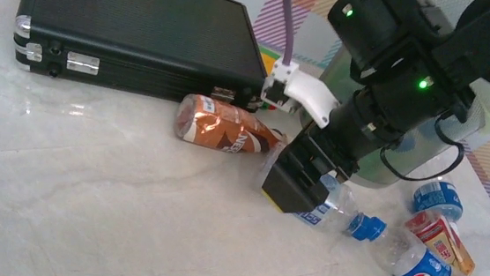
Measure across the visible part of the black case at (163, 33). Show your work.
True span ≈ 29.0 cm
Edge pixels: (19, 6), (258, 51)
Apparent span = √((258 - 19)² + (51 - 6)²) = 243 px
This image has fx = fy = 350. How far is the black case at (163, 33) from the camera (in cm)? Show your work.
Depth = focal length × true span / apparent span = 350 × 29.0 / 243 = 41.8 cm
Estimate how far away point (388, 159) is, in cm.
49.1
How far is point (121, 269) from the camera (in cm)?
31.1
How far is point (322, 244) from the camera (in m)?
0.439
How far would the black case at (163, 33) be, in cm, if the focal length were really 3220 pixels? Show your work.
Depth = focal length × true span / apparent span = 3220 × 29.0 / 243 = 384.3 cm
